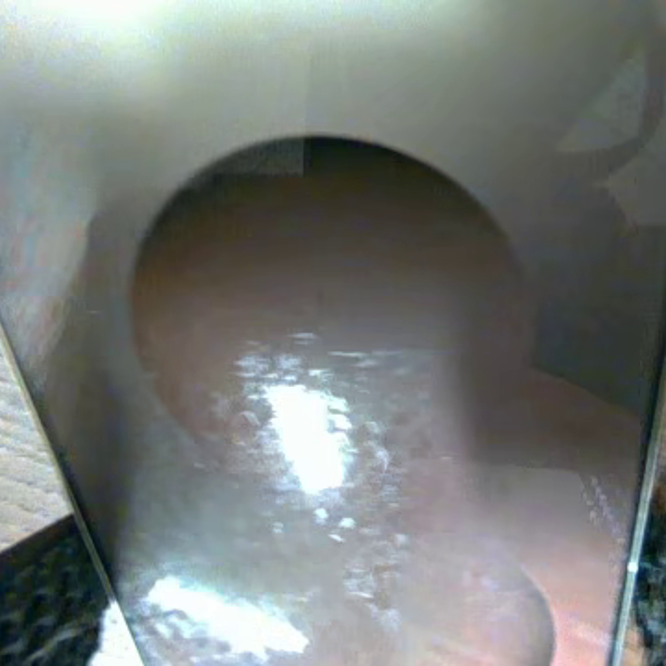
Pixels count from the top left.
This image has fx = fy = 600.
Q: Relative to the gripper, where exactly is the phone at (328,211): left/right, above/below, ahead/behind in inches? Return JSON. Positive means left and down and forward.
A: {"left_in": 0.2, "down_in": -2.2, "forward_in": -0.1}
